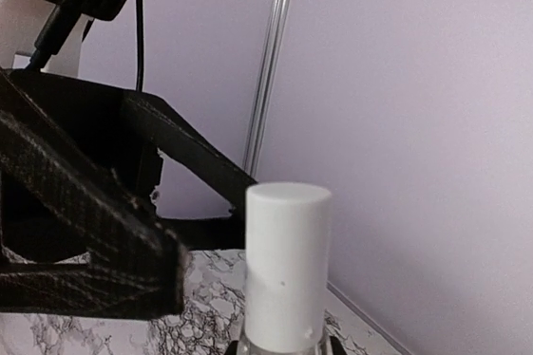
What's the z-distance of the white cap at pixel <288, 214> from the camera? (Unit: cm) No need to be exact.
5 cm

